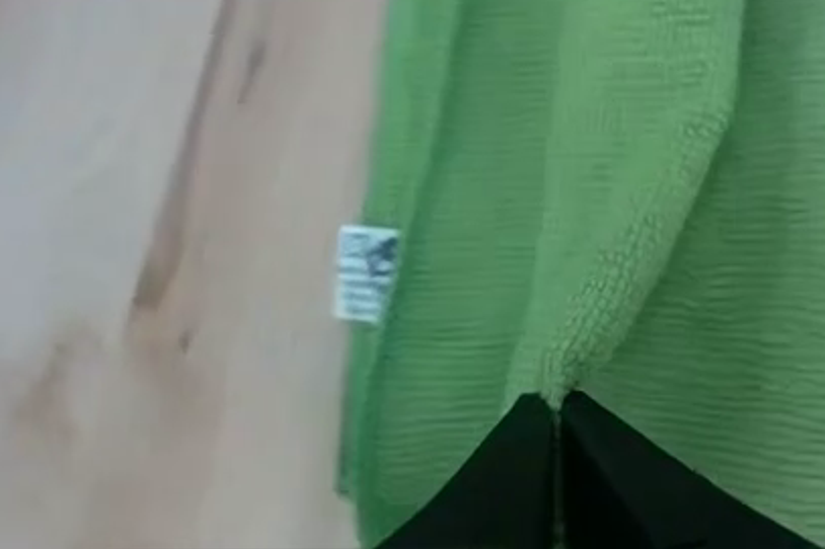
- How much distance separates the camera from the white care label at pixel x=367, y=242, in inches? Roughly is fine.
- 6 inches
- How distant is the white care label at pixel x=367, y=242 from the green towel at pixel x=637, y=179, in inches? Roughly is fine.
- 2 inches
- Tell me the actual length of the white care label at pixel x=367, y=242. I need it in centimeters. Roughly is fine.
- 2 centimeters
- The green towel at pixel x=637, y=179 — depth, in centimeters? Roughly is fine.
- 12 centimeters
